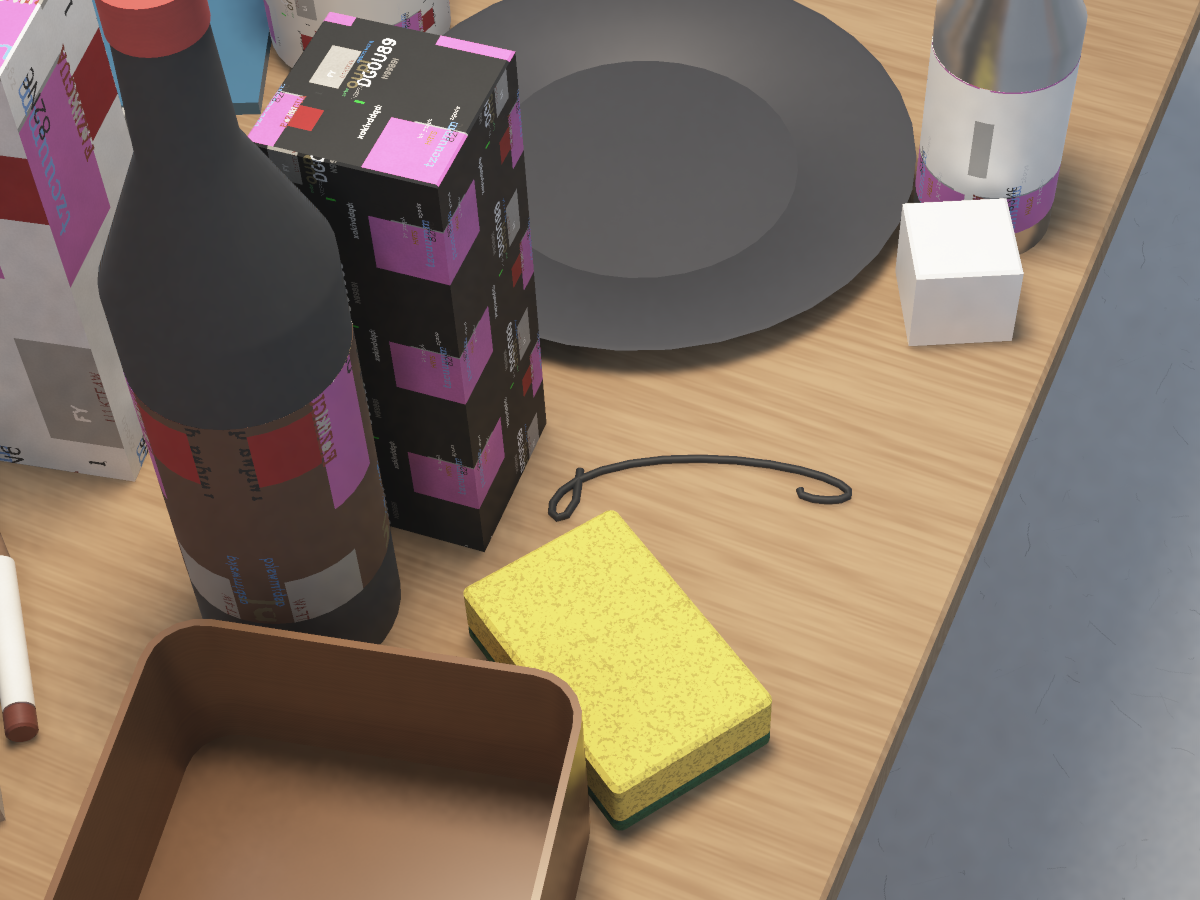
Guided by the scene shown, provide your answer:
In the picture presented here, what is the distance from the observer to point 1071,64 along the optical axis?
84.1 centimetres

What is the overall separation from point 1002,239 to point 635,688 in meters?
0.253

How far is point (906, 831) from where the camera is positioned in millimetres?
1437

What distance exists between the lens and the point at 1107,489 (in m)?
1.612

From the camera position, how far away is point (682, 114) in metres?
0.972

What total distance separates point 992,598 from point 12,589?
2.968ft

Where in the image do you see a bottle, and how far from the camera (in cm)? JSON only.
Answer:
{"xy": [240, 349], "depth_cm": 64.6}

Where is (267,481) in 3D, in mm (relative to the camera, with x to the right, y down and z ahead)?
(-109, 10, 697)

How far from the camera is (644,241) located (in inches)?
36.31

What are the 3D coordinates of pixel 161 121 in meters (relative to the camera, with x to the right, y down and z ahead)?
(-0.124, -0.093, 0.602)

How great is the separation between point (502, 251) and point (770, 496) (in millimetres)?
161

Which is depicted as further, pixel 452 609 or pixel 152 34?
pixel 452 609

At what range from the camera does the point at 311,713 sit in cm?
75.2

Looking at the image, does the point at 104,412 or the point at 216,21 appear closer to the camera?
the point at 104,412

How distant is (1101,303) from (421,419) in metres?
1.076

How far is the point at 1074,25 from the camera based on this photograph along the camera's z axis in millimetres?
830

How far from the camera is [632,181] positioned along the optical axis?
946 mm

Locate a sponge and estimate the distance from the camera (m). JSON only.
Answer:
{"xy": [624, 664], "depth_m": 0.757}

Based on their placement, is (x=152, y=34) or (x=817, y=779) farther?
(x=817, y=779)
